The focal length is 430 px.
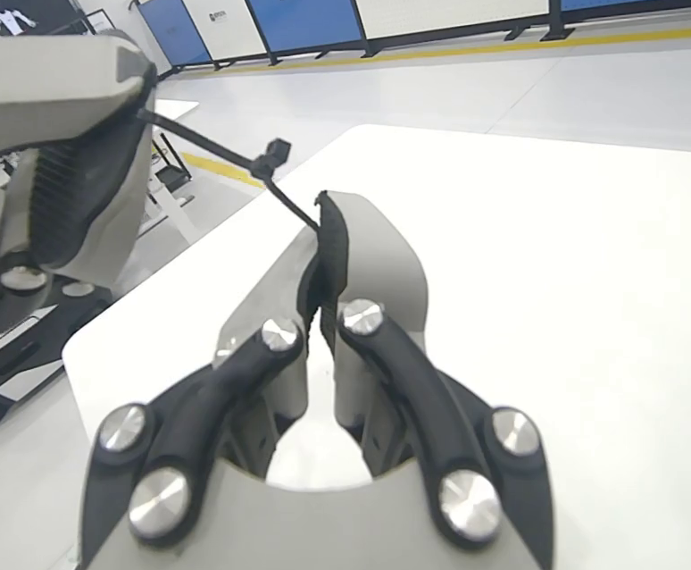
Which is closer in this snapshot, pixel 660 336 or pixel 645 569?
pixel 645 569

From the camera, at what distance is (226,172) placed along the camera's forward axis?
2.223 metres

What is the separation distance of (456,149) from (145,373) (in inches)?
18.70

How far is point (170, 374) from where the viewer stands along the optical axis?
1.412 ft

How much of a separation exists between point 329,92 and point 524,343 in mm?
2548

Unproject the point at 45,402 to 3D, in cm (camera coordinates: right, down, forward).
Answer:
(-115.9, 44.4, 157.0)

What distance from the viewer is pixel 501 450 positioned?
78 millimetres

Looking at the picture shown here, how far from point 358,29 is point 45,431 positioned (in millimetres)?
2933

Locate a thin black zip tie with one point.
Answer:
(262, 167)

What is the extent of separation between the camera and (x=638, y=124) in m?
1.408

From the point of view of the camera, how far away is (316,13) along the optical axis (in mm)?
2787

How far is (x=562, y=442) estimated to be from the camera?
0.277m

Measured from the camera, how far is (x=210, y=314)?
1.557 ft

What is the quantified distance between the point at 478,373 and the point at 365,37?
10.032ft

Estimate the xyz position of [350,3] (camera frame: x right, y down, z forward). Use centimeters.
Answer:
(4.9, -198.6, 256.8)

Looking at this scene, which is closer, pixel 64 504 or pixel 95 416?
pixel 95 416

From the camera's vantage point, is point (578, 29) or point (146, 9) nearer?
point (578, 29)

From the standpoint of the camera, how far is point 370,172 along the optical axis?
22.43 inches
